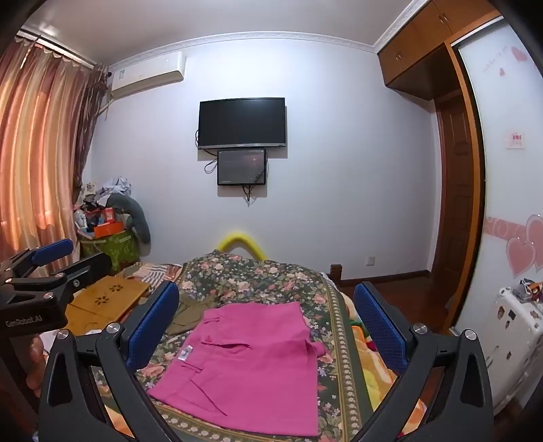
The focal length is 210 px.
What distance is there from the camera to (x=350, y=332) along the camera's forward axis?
1.717 feet

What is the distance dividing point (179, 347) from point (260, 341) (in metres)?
0.213

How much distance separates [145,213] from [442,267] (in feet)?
10.078

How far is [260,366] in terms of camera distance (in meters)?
0.396

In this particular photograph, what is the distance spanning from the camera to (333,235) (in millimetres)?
1780

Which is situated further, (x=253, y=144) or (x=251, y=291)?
(x=253, y=144)

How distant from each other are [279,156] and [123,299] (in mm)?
1484

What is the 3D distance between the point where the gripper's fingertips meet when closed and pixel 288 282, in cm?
73.7

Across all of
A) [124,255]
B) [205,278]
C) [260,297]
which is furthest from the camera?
[124,255]

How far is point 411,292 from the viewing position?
1.610 m

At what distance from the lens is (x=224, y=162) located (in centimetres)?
159.9

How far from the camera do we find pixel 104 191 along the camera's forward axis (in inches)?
59.39

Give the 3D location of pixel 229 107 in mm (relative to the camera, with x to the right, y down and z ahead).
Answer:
(-300, -972, 1518)

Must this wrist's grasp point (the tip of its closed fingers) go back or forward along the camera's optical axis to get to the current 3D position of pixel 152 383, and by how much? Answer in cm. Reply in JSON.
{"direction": "forward", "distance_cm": 15.9}

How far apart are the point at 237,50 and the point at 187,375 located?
88.48 inches

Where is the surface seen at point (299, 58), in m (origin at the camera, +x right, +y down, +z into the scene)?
(0.308, -1.536, 1.463)

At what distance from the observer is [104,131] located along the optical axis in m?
1.579

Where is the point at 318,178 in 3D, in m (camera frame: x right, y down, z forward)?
(0.440, -0.395, 1.684)

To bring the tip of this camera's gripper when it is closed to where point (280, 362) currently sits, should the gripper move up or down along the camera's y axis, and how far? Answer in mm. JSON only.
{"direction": "down", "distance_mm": 277}

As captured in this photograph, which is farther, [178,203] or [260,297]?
[178,203]

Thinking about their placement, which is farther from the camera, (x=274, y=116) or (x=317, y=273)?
(x=274, y=116)

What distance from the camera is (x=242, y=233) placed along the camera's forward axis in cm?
177.5

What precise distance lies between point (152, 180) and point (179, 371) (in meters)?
1.751

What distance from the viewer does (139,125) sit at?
1589 millimetres

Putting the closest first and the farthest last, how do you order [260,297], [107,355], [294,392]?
[107,355], [294,392], [260,297]

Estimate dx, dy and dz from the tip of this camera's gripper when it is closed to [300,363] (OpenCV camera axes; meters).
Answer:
(0.078, 0.278, 0.274)

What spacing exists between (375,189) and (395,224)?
1.360 ft
